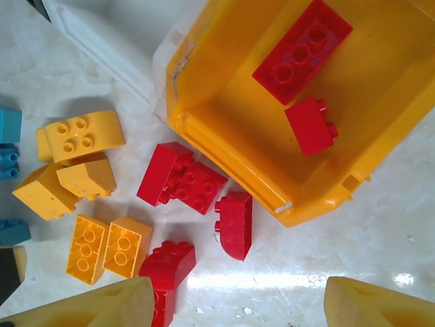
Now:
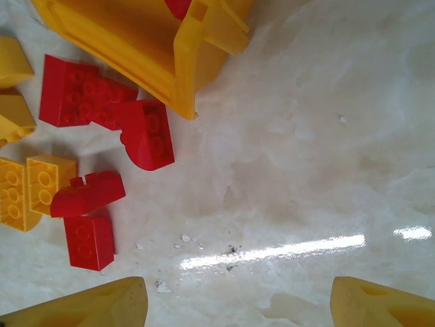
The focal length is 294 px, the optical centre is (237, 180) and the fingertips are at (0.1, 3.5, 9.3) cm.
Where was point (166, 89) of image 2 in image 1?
[277, 204]
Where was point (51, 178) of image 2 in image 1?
[131, 244]
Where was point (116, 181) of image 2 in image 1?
[192, 252]
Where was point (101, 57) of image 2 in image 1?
[215, 161]
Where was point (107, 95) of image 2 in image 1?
[209, 187]
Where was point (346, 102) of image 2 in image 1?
[417, 227]
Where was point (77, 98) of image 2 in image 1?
[176, 182]
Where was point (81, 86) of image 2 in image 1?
[183, 173]
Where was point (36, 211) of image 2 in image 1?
[105, 268]
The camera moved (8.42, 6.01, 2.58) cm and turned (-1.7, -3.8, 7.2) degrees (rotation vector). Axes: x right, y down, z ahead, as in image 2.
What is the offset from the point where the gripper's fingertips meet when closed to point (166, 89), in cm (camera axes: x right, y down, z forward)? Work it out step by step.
Same point in image 1: (277, 204)
Lens distortion: small
Corrected for the turn = (277, 204) rotated by (1.7, 3.8, -7.2) degrees = (299, 189)
Shift in x = 299 - 166 = 133 px
Pixels from centre = 299 - 237 = 62 px
Depth = (focal length * move right - pixels from centre * move ahead) / shift = (294 * 8.42 - 62 * 2.58) / 133 = (2475.48 - 159.96) / 133 = 2315.52 / 133 = 17.4 cm
Right of the camera = (x - centre x) * depth / focal length = (166 - 237) * 17.4 / 294 = -4.2 cm
Down from the camera = (y - centre y) * depth / focal length = (89 - 180) * 17.4 / 294 = -5.4 cm
Offset = (right, down, depth) - fingertips = (-4.2, -5.4, 17.4) - (0.1, 3.5, 9.3) = (-4.3, -8.9, 8.1) cm
Would closing now pinch that exact spot? no
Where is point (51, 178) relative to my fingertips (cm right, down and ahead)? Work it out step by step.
Same point in image 1: (131, 244)
Lens distortion: small
Corrected for the turn = (131, 244) rotated by (1.7, 3.8, -7.2) degrees = (161, 245)
Shift in x = 161 - 51 = 110 px
Pixels from centre = 161 - 237 = -76 px
Depth = (focal length * move right - pixels from centre * move ahead) / shift = (294 * 8.42 - (-76) * 2.58) / 110 = (2475.48 - (-196.08)) / 110 = 2671.56 / 110 = 24.3 cm
Right of the camera: about -15.5 cm
Down from the camera: about -0.1 cm
Offset = (right, down, depth) - fingertips = (-15.5, -0.1, 24.3) - (0.1, 3.5, 9.3) = (-15.6, -3.6, 15.0) cm
Would closing now pinch that exact spot? no
